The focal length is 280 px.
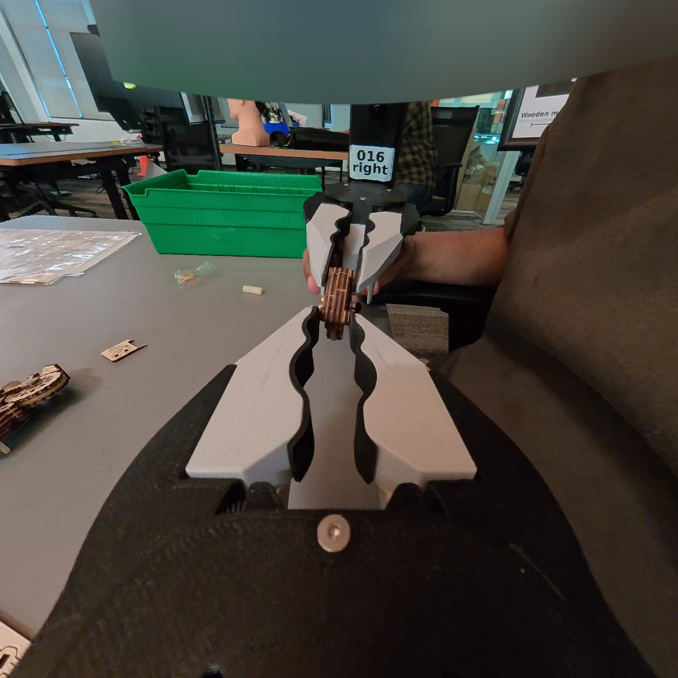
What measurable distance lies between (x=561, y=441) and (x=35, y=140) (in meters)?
6.72

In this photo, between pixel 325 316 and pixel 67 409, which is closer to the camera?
pixel 325 316

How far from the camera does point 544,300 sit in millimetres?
192

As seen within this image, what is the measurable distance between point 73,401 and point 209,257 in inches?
12.44

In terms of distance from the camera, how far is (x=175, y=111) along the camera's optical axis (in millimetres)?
2535

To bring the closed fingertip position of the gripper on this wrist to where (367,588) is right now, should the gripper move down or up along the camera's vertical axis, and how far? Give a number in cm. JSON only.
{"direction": "down", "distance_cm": 5.3}

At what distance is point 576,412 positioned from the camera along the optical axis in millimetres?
168

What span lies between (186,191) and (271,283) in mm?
182

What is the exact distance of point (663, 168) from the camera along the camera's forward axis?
0.14m

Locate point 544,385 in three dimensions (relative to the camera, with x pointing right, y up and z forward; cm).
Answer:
(14.0, -3.2, 19.3)

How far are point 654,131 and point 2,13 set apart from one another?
8.43 m

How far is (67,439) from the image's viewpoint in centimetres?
20.3

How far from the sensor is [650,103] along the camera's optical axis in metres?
0.15

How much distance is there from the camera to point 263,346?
10.3 cm

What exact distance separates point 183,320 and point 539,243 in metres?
0.35

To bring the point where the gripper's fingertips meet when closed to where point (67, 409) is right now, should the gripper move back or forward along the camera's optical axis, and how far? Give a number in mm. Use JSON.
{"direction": "forward", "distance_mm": 71}

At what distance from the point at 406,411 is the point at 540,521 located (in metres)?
0.04

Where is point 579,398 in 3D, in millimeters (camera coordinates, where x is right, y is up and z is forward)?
(144, -35, 170)

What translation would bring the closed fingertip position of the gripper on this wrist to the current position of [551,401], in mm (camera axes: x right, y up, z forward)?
(137, -55, 31)

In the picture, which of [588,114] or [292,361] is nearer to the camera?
[292,361]

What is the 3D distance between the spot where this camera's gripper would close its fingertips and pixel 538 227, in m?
0.19

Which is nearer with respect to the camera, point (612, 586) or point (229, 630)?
point (229, 630)

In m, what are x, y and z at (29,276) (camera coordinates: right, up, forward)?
(-0.428, 0.086, 0.394)

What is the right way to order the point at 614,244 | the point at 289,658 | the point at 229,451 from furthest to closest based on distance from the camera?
the point at 614,244 → the point at 229,451 → the point at 289,658

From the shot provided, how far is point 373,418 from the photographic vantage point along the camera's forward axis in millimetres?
76

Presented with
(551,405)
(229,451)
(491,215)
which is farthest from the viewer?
(491,215)

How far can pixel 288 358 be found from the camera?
0.321 ft
